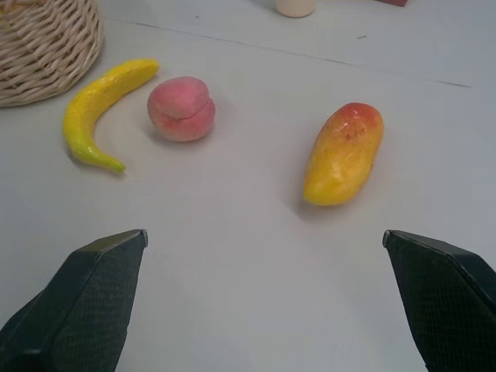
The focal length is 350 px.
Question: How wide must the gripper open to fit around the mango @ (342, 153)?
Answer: 5.0 cm.

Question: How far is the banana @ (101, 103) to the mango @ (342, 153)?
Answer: 24.1 cm.

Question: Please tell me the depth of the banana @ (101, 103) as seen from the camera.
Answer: 34.4 cm.

